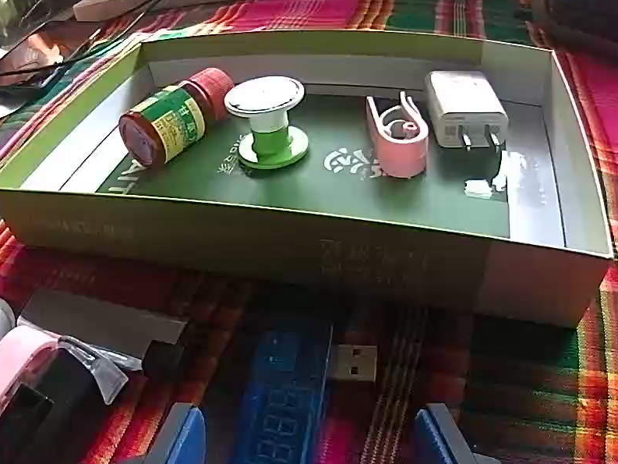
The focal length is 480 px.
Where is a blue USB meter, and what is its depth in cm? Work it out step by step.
Location: (284, 418)
Endpoints: (241, 399), (324, 413)
Size in the image = sqrt((324 - 241)**2 + (413 - 399)**2) = 84 px
Physical size ~ 2.3 cm
Depth = focal length * physical size / size in the image = 480 * 2.3 / 84 = 13.1 cm
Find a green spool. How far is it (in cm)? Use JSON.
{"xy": [264, 120], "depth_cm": 19.2}
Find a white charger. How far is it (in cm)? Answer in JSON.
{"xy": [468, 110], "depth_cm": 19.0}
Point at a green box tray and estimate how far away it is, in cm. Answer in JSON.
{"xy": [385, 257], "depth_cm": 14.1}
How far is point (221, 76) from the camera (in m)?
0.221
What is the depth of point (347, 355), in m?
0.146
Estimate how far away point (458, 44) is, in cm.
21.2
